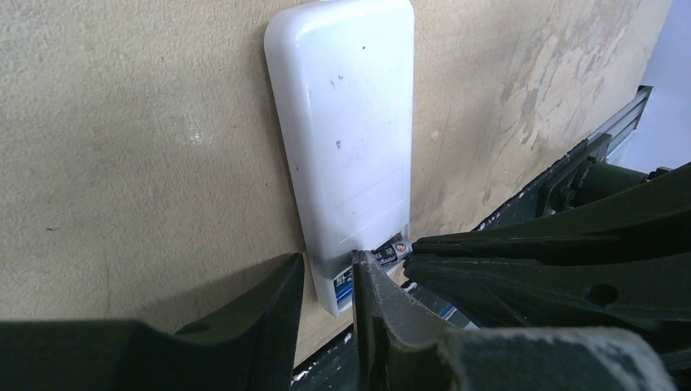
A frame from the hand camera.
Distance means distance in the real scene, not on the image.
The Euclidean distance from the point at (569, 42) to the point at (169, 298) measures 0.32 m.
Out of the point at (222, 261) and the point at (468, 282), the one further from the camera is the point at (468, 282).
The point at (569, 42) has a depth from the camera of 0.27 m.
